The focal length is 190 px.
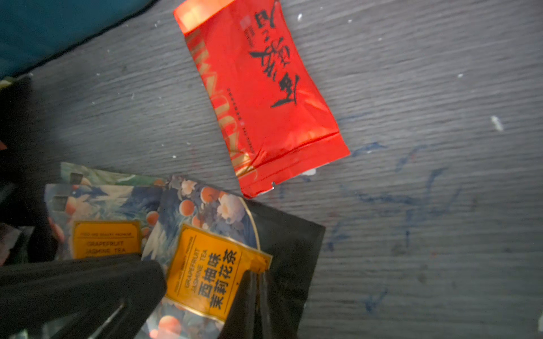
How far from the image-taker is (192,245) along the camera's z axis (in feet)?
0.310

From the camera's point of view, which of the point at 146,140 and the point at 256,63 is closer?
the point at 256,63

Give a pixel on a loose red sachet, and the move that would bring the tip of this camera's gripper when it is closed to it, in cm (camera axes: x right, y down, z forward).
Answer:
(264, 94), offset (0.0, -8.4, -0.6)

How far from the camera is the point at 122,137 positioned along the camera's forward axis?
0.122 m

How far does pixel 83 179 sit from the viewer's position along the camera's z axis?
0.397 feet

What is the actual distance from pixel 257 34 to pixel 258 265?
104 millimetres

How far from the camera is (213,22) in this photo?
98 millimetres

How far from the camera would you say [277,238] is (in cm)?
9.2

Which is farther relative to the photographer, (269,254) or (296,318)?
(269,254)

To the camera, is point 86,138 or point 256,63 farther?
point 86,138

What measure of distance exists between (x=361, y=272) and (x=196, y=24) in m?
0.140

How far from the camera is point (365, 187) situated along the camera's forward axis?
0.087 meters

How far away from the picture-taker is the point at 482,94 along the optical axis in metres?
0.080

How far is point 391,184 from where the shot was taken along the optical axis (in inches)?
3.35

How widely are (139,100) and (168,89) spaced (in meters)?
0.022

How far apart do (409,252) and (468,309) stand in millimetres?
27

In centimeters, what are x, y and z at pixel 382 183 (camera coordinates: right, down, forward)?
(5.4, 0.6, 8.6)

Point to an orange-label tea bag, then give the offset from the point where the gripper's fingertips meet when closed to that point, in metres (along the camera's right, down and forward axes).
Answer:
(206, 264), offset (-0.028, -0.008, -0.003)

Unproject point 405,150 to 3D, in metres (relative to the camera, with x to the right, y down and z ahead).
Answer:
(0.064, -0.008, 0.085)
